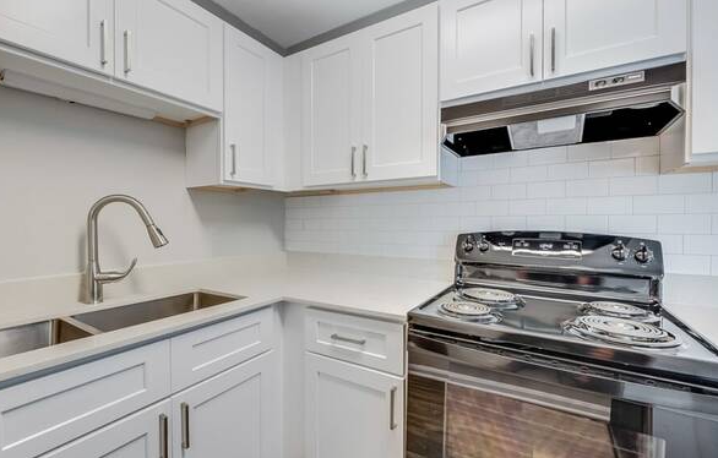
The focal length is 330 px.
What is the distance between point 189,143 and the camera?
1.77 meters

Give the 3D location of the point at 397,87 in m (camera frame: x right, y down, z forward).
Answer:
(0.19, -0.68, 1.55)

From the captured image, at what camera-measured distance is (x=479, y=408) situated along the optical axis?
1036mm

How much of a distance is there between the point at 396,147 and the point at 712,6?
1.13 metres

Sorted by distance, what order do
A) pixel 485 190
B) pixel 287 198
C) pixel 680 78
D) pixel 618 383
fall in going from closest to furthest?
pixel 618 383, pixel 680 78, pixel 485 190, pixel 287 198

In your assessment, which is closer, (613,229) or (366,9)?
(613,229)

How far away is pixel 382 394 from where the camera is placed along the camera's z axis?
4.06 feet

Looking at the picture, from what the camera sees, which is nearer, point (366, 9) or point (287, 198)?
point (366, 9)

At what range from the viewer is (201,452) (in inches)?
47.0

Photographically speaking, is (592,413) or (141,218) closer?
(592,413)

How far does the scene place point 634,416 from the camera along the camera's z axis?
83cm

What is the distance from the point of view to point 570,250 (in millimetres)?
1392

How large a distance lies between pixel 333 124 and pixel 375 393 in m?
1.31

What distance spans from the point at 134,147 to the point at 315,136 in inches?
34.6

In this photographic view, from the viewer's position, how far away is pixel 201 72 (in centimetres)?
152

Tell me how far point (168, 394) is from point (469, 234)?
140cm

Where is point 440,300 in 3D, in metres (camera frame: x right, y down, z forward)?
(0.34, 0.30, 1.36)

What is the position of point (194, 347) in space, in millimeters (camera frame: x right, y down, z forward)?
(-583, 418, 1182)

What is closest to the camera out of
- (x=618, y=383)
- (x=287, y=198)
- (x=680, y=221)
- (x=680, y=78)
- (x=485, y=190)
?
(x=618, y=383)

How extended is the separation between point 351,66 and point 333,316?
1248 mm

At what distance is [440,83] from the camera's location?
144 centimetres

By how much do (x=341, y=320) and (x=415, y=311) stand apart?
1.07 ft

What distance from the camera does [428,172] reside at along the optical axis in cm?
148
